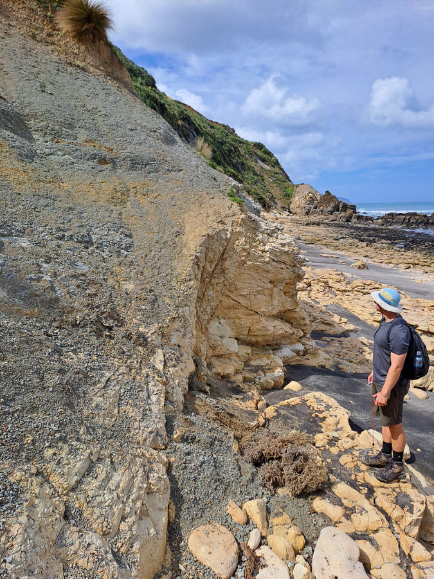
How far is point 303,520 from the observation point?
312 cm

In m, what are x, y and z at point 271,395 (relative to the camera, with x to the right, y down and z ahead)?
(0.97, 1.91, 5.91)

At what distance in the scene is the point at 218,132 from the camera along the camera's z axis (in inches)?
2105

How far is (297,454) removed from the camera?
3.60 m

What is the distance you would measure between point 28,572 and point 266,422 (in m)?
3.43

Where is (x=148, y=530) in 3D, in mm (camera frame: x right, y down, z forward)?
(-513, 1812, 2467)

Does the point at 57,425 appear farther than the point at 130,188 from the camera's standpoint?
No

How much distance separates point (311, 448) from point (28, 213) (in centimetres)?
478

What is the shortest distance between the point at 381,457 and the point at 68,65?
9.71 m

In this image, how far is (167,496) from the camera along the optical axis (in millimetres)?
2791

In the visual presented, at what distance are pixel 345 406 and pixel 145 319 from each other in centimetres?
397

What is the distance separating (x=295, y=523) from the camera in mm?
3064

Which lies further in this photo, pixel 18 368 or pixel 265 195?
pixel 265 195

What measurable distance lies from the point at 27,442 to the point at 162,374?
1.62 m

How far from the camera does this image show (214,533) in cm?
274

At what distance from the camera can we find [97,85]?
7695 millimetres

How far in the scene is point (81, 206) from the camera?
5250mm

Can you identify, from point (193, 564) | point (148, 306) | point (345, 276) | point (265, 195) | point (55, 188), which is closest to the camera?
point (193, 564)

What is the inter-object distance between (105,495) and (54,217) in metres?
3.80

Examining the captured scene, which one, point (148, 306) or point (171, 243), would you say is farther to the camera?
point (171, 243)

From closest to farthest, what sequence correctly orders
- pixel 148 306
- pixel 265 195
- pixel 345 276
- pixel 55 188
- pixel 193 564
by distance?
pixel 193 564, pixel 148 306, pixel 55 188, pixel 345 276, pixel 265 195

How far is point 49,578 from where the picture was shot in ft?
6.12

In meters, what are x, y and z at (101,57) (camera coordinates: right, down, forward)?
(-2.87, -5.79, 8.19)
